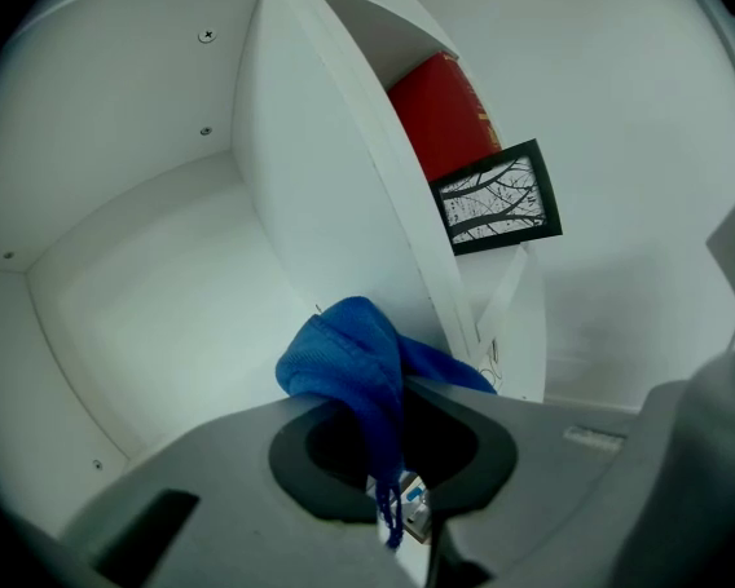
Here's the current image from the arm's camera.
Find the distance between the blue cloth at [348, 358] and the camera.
~9.1 cm.
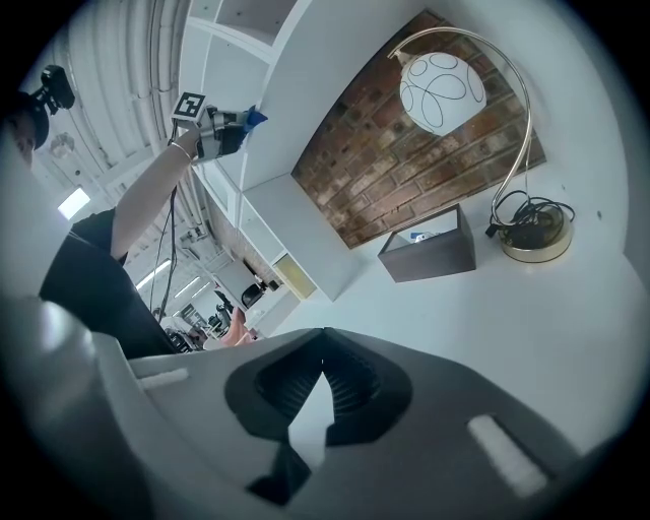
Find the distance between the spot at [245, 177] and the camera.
~40.6 cm.
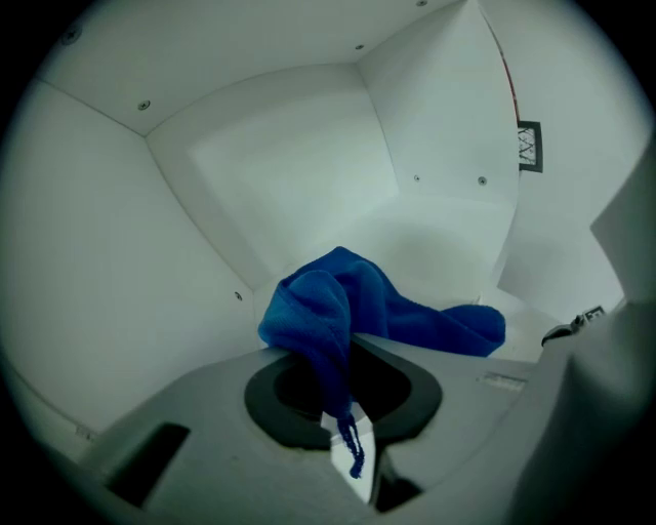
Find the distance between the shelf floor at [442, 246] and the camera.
~18.9 cm.
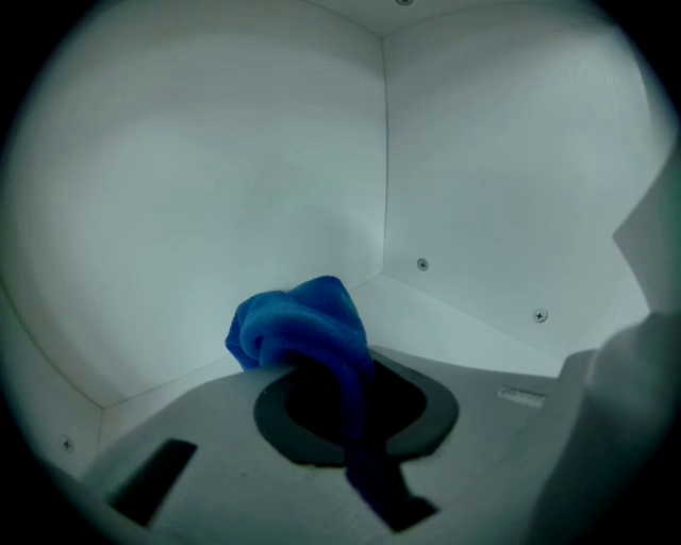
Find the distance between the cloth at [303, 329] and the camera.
~8.7 cm.
